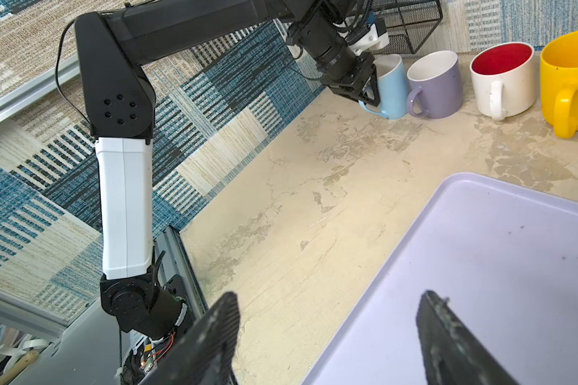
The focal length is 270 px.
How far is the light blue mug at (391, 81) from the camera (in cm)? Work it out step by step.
True span ≈ 11.7 cm
Endpoints: (379, 115), (401, 57)
Span in pixels = sqrt((401 - 379)^2 + (115 - 57)^2) = 62 px
Depth = focal length * true span / span in pixels = 270 * 11.7 / 62 = 51.0 cm
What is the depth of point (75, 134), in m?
0.59
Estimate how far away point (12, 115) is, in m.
0.53
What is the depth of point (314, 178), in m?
0.57
